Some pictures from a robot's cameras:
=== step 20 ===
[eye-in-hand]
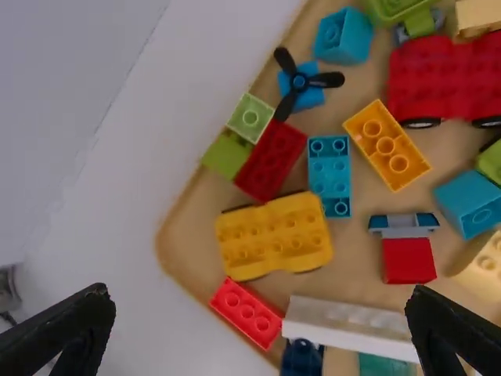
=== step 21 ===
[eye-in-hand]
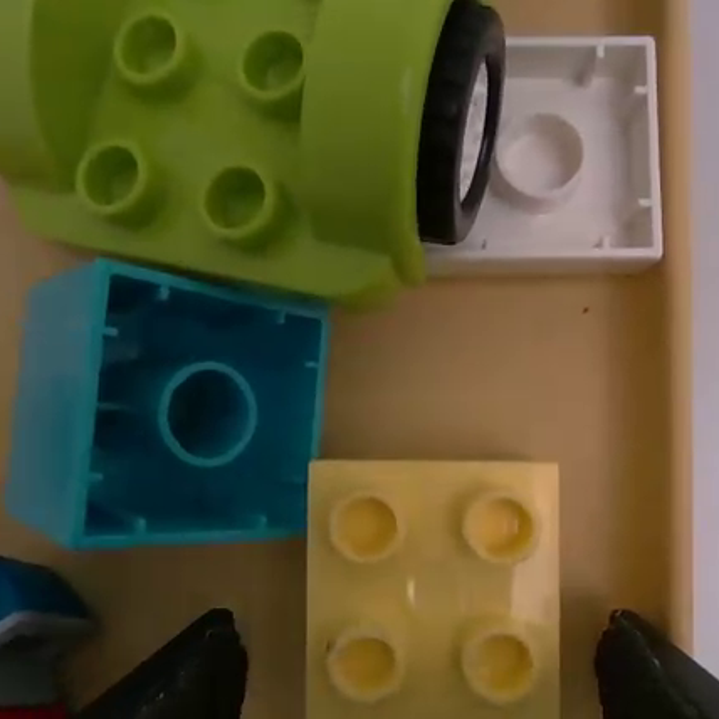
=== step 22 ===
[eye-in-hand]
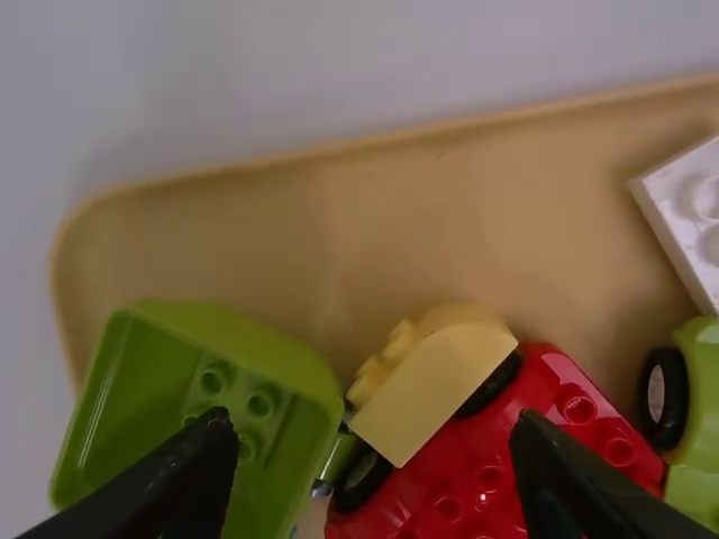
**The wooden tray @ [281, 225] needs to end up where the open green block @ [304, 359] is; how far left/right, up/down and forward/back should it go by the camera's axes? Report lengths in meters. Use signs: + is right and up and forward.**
[+0.011, -0.041, -0.018]

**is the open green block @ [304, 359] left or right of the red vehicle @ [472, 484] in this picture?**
left

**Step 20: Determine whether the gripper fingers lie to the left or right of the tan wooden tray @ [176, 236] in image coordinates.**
right

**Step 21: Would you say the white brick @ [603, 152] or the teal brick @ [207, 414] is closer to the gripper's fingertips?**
teal brick

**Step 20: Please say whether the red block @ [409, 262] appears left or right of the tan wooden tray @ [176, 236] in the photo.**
right

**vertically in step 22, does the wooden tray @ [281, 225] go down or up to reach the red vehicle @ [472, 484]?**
down

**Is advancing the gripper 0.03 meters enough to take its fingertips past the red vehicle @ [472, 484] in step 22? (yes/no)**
yes

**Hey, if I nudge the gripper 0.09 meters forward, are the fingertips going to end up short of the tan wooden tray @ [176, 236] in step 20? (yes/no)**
yes

